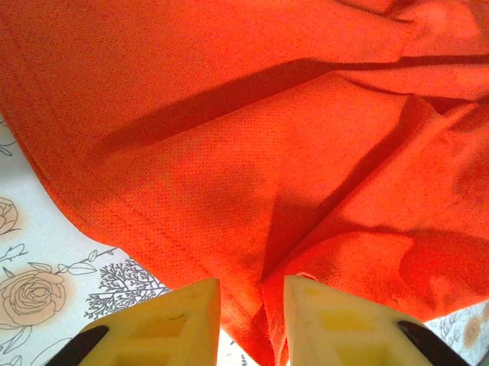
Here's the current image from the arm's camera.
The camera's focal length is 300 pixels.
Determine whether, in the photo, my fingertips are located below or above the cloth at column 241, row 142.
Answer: Below.
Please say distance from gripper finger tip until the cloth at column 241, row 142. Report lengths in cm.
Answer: Approximately 8.5 cm.
